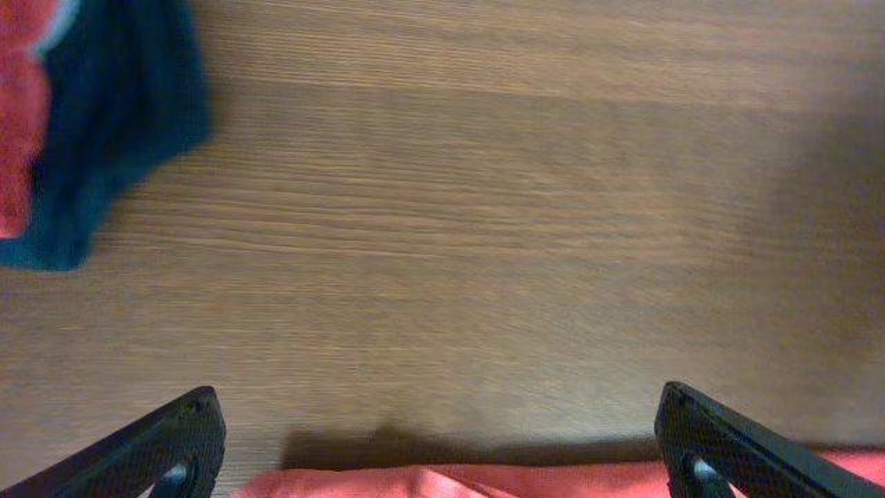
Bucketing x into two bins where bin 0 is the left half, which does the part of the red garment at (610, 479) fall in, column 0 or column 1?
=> column 1
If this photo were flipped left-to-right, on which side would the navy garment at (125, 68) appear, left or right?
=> right
